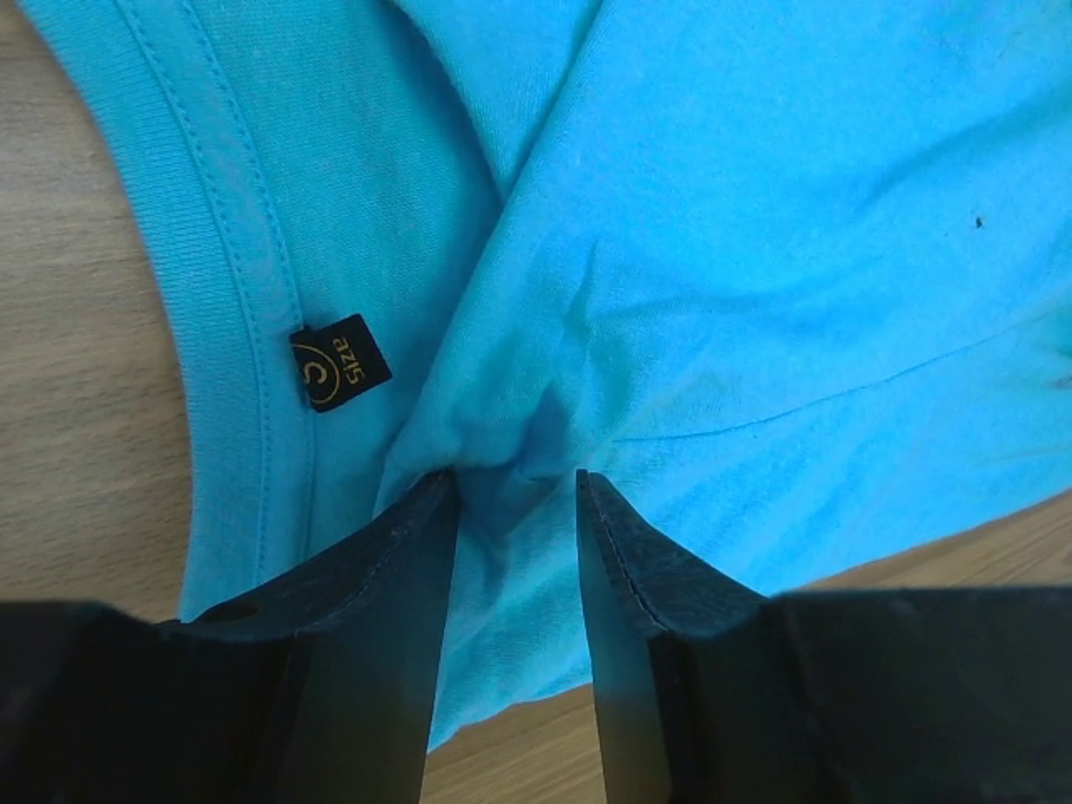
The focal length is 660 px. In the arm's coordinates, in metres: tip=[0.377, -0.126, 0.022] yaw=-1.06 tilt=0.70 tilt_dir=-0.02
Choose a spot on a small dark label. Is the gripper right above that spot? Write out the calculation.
Small dark label: pixel (340, 360)
Going straight down, the gripper lands at: (515, 482)
Gap right in the image ≈ -0.036 m
Gap up in the image ≈ 0.033 m
Image right, in the arm's axes = (cos(yaw), sin(yaw)) = (cos(-1.06), sin(-1.06)) = (0.489, -0.872)
Image up, in the arm's axes = (-sin(yaw), cos(yaw)) = (0.872, 0.489)
Move = gap right × image right + gap up × image up = -0.036 × (0.489, -0.872) + 0.033 × (0.872, 0.489) = (0.011, 0.048) m
New position = tip + move = (0.377, -0.126) + (0.011, 0.048) = (0.388, -0.078) m
Distance to move = √(0.011² + 0.048²) = 0.049 m
Lined up (within 0.02 m)? 0.049 ≥ 0.02, so no
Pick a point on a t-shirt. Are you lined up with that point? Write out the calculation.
T-shirt: pixel (731, 258)
Going straight down, the gripper lands at: (515, 482)
Gap right in the image ≈ 0.053 m
Gap up in the image ≈ 0.048 m
Image right, in the arm's axes = (cos(yaw), sin(yaw)) = (cos(-1.06), sin(-1.06)) = (0.489, -0.872)
Image up, in the arm's axes = (-sin(yaw), cos(yaw)) = (0.872, 0.489)
Move = gap right × image right + gap up × image up = 0.053 × (0.489, -0.872) + 0.048 × (0.872, 0.489) = (0.068, -0.023) m
New position = tip + move = (0.377, -0.126) + (0.068, -0.023) = (0.445, -0.149) m
Distance to move = √(0.068² + (-0.023)²) = 0.072 m
Lined up (within 0.02 m)? 0.072 ≥ 0.02, so no
